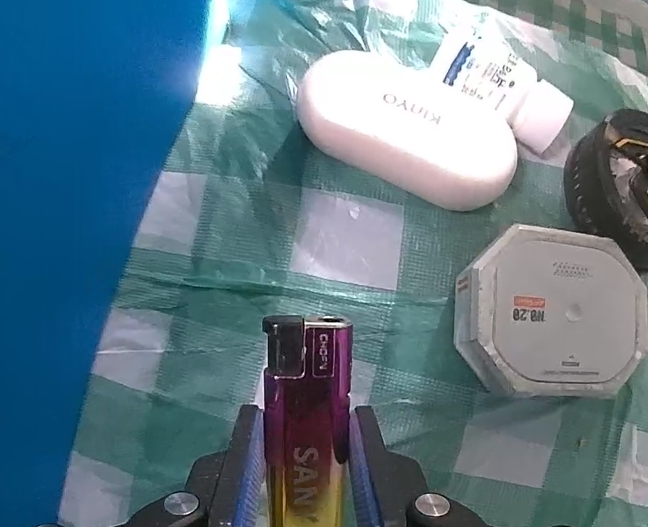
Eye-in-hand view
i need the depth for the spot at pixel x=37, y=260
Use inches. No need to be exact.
4 inches.
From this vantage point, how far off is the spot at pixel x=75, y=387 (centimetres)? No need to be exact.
13 centimetres.
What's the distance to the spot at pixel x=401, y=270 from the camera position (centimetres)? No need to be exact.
15 centimetres.
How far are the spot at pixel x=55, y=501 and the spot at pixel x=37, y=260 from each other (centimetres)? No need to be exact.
9 centimetres.
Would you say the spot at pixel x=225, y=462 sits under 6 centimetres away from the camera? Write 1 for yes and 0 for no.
0
